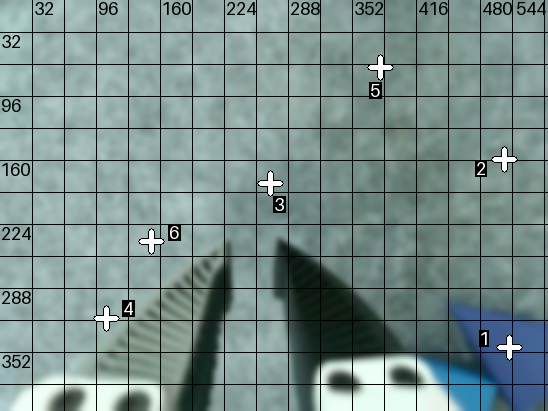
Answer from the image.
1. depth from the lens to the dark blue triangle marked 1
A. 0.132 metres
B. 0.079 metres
A.
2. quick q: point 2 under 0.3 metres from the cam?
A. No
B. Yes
B.
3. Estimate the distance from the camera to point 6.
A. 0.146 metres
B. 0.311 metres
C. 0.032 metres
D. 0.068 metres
A.
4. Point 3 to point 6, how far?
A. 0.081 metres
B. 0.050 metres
B.
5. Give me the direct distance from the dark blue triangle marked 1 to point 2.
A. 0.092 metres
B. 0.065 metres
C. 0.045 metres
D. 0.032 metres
B.
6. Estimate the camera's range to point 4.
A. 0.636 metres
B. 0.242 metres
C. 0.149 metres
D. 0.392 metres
C.
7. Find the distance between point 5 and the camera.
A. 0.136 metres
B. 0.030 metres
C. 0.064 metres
A.
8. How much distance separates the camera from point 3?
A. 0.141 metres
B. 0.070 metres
A.
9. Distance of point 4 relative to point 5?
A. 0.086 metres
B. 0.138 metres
B.
